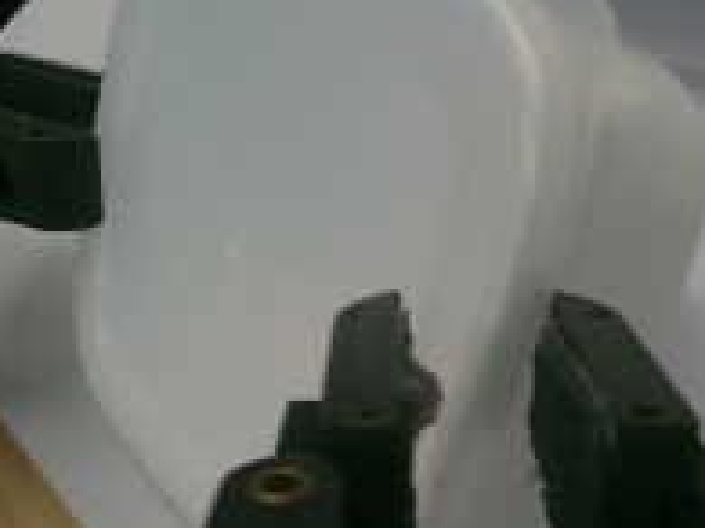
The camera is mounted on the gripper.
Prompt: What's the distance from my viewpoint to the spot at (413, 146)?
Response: 11.1 cm.

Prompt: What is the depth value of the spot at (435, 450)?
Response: 10.2 cm.

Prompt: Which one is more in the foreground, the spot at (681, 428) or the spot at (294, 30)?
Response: The spot at (681, 428).

